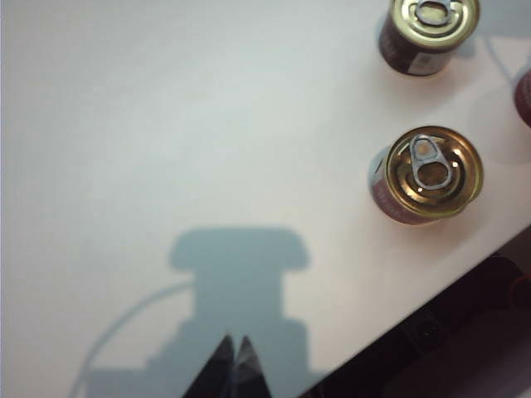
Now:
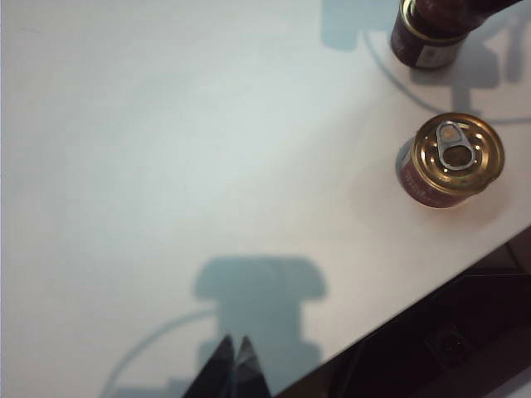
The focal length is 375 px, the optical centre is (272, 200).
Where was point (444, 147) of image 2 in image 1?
[418, 164]
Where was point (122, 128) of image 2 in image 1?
[66, 139]
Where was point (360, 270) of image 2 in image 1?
[331, 295]
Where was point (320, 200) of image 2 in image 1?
[288, 218]
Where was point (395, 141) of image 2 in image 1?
[367, 151]
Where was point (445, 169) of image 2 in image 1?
[420, 188]
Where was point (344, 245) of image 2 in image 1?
[314, 268]
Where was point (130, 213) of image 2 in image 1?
[78, 236]
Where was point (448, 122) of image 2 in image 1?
[422, 136]
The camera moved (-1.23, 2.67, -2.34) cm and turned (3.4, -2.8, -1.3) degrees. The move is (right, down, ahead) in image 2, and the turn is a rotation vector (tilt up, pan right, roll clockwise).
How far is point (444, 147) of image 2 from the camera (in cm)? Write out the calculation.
Match in image 1: (418, 164)
Lens distortion: small
With the camera's turn undone = (418, 164) rotated by (-3.4, 2.8, 1.3) degrees = (439, 189)
Disparity in y = 189 - 147 = 42 px
Pixels from centre = 189 - 200 = -11 px
Depth = (focal length * move down - pixels from centre * move ahead) / disparity = (375 * 2.67 - (-11) * (-2.34)) / 42 = (1001.25 - 25.74) / 42 = 975.51 / 42 = 23.2 cm
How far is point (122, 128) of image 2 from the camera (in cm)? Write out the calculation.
Match in image 1: (66, 139)
Lens distortion: small
With the camera's turn undone = (66, 139) rotated by (-3.4, 2.8, 1.3) degrees = (92, 159)
Disparity in y = 159 - 128 = 31 px
Pixels from centre = 159 - 200 = -41 px
Depth = (focal length * move down - pixels from centre * move ahead) / disparity = (375 * 2.67 - (-41) * (-2.34)) / 31 = (1001.25 - 95.94) / 31 = 905.31 / 31 = 29.2 cm
